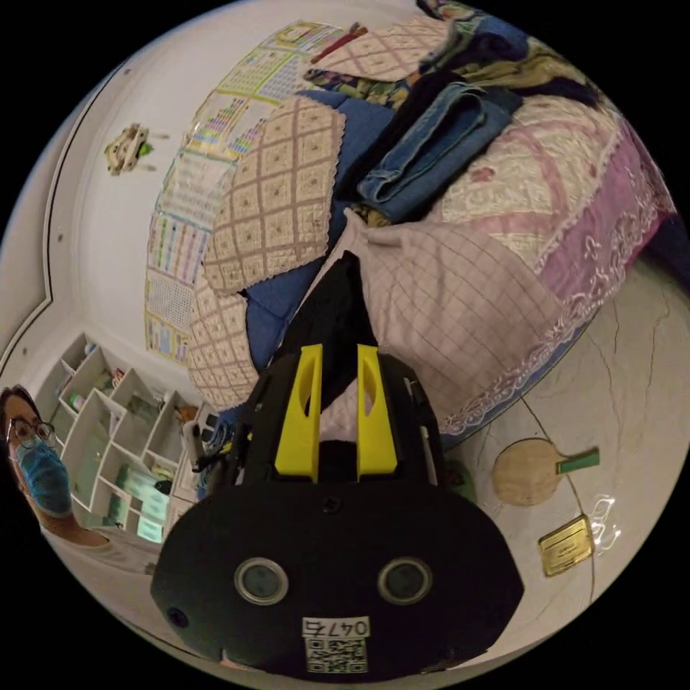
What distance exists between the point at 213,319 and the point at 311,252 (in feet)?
2.364

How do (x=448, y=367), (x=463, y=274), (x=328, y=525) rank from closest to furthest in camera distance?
(x=328, y=525), (x=463, y=274), (x=448, y=367)

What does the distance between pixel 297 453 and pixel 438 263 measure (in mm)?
217

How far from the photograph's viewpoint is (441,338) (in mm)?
204

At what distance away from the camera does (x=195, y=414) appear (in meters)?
1.766

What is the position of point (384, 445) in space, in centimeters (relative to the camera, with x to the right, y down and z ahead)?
(1.5, 3.4, 6.6)

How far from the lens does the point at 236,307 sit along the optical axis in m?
0.975

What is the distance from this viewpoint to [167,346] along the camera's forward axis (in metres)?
1.607

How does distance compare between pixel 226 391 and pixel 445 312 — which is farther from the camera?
pixel 226 391

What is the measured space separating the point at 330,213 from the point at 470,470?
1.012 metres

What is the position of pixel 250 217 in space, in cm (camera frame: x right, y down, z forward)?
(-40.0, -56.4, 71.5)

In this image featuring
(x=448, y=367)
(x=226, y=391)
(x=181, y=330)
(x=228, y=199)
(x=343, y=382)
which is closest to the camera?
(x=448, y=367)

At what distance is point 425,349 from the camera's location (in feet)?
0.700

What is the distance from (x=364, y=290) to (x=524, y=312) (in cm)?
21.8

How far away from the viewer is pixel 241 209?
708 mm

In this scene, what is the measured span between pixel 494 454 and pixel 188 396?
254.9 centimetres

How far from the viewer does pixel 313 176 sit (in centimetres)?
58.6

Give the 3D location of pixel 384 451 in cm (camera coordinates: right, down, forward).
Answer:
(1.4, 3.6, 6.4)

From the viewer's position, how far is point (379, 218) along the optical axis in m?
0.299

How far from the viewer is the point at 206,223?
1.032 meters

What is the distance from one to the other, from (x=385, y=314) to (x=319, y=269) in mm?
655

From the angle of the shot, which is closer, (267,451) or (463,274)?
(267,451)
